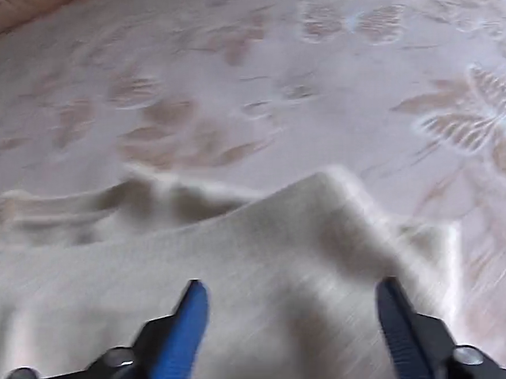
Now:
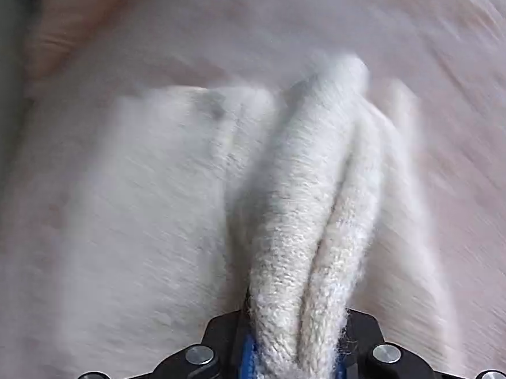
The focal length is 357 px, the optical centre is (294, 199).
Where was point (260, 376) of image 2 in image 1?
moved
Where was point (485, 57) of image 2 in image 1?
out of view
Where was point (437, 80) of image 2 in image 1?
out of view
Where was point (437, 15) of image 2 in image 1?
out of view
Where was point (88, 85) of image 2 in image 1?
[34, 78]
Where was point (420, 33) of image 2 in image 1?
out of view
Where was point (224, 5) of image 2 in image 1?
[245, 54]
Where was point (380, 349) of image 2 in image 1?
on the gripper
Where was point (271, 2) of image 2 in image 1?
[317, 81]
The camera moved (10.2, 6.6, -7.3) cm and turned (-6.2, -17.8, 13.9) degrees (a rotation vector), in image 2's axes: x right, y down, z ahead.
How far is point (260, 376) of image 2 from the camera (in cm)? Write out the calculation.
Match in image 1: it moved, so can't triangulate
Depth by eye ≈ 8.1 cm
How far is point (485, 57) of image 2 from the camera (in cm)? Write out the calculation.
Match in image 1: out of view, so can't triangulate
Depth by eye ≈ 18.4 cm
